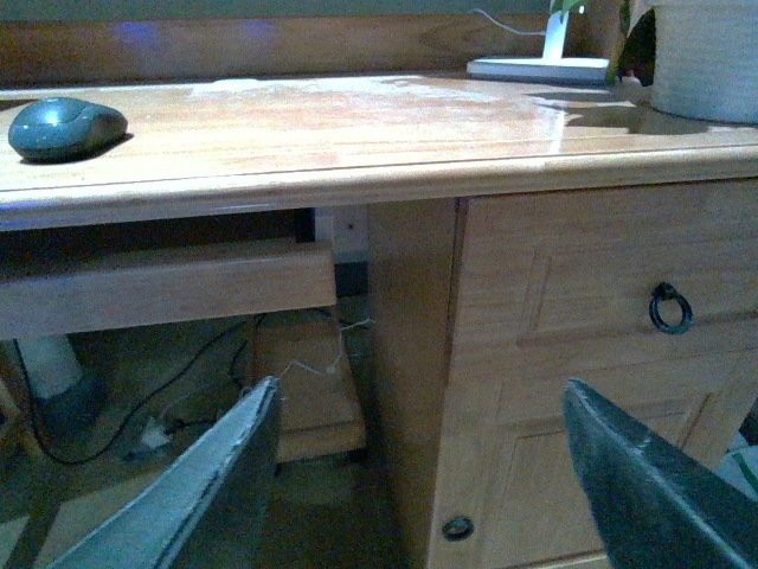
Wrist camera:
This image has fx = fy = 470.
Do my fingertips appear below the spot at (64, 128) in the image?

yes

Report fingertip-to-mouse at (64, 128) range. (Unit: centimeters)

33.1

